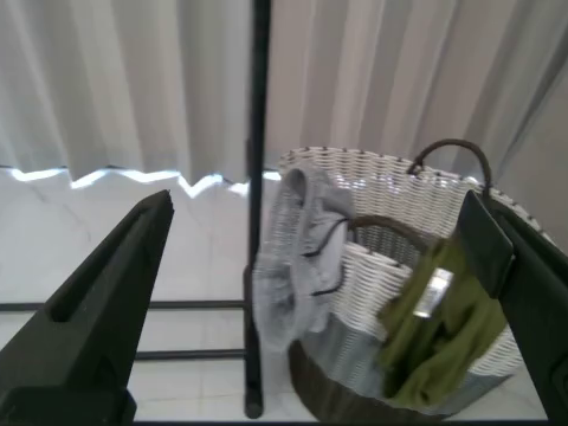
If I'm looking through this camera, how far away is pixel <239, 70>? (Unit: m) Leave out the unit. 1.185
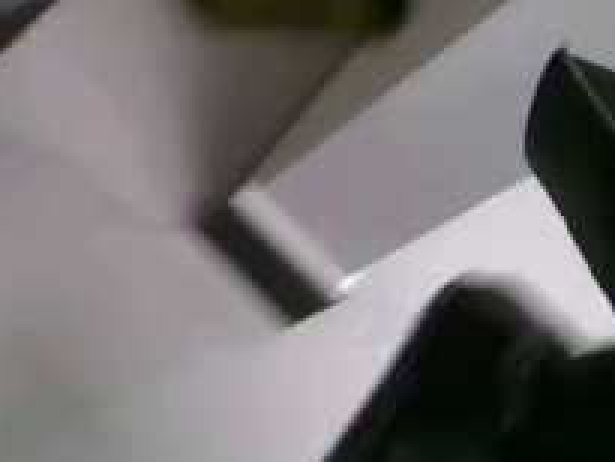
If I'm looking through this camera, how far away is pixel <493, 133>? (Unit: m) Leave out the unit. 0.808
